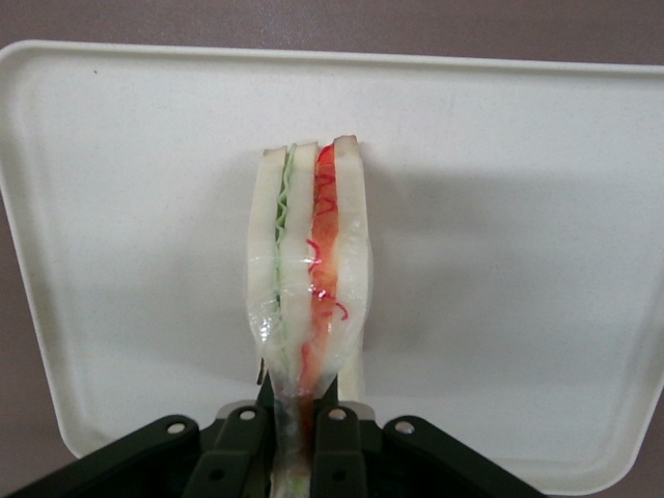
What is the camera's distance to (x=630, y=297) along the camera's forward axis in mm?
230

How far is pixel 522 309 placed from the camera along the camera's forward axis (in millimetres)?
235

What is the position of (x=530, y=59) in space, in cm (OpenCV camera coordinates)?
(9.4, -9.3, 19.1)

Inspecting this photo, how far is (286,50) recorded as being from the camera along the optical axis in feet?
0.634

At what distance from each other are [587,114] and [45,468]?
413 millimetres

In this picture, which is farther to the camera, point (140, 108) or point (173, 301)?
point (173, 301)

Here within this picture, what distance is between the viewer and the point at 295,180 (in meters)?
0.184

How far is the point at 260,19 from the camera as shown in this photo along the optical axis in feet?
0.622

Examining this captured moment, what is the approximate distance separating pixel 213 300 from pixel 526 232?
18.3cm

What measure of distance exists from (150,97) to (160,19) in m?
0.036

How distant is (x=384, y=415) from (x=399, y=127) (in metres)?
0.181

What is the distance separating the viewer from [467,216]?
0.714 ft

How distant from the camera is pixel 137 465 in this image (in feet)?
0.312

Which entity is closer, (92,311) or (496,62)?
(496,62)

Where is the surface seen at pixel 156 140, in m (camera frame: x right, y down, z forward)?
(-0.093, -0.060, 0.209)

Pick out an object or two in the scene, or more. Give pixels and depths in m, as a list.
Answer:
- tray [498,208]: 0.216 m
- sandwich [309,269]: 0.156 m

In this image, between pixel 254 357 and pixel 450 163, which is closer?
pixel 450 163

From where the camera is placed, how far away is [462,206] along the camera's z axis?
0.216 meters
